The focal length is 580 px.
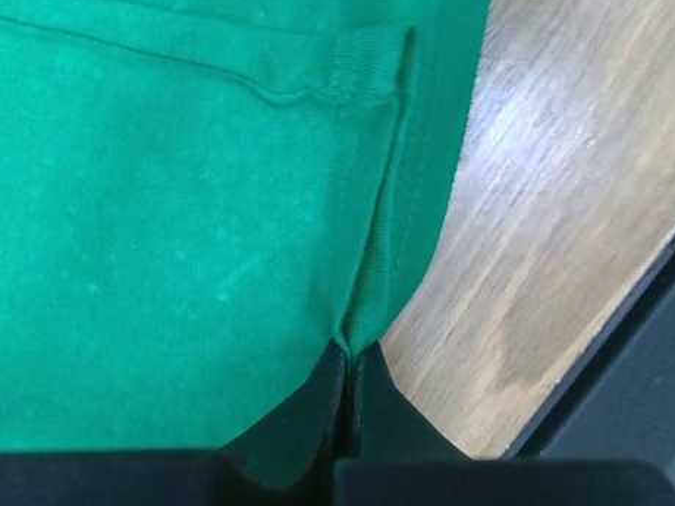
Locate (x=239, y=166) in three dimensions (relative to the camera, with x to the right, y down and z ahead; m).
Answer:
(-0.025, -0.022, 0.152)

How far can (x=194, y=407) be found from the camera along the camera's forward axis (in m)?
0.161

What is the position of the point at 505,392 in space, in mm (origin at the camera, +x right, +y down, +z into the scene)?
(50, 41, 165)

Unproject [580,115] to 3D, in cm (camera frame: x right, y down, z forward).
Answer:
(6.7, -3.8, 15.5)

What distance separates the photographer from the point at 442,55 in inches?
5.78

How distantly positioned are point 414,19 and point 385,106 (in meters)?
0.022

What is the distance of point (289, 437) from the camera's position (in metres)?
0.085

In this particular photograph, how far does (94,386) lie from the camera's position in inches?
6.30

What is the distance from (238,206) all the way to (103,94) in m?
0.042

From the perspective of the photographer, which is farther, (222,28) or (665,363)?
(665,363)

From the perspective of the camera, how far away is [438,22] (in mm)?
145

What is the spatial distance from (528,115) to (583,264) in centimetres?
4.6

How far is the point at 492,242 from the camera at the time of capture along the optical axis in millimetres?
159

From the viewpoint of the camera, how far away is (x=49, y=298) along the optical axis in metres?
0.156

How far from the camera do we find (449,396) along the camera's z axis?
0.164 m

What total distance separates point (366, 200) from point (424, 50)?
40mm

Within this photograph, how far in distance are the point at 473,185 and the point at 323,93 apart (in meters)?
0.047

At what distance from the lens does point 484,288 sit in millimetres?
160

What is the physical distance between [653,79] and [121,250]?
5.98 inches
